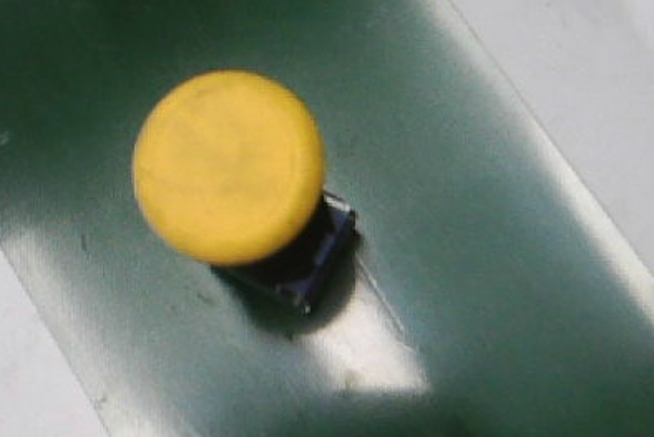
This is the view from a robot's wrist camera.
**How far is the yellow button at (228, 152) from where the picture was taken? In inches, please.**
approx. 6.1 in

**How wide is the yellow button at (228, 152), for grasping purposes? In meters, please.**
approx. 0.038 m

